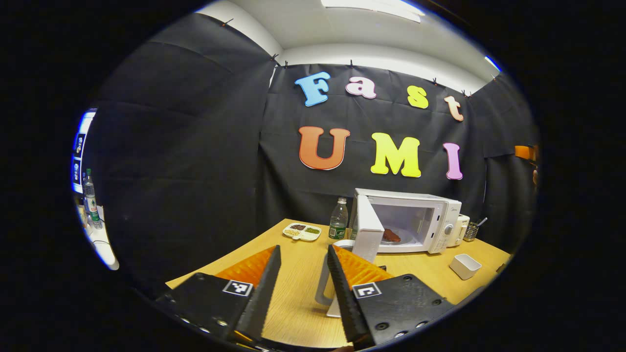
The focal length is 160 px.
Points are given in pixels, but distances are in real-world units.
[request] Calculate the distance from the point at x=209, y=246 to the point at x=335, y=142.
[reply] 97.6 centimetres
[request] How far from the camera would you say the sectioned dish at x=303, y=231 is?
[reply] 60.3 centimetres
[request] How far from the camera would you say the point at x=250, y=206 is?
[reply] 84.5 centimetres
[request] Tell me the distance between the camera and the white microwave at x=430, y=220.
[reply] 40.1 centimetres
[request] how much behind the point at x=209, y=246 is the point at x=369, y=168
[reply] 24.8 centimetres
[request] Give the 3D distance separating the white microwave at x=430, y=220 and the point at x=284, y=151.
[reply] 82.6 centimetres
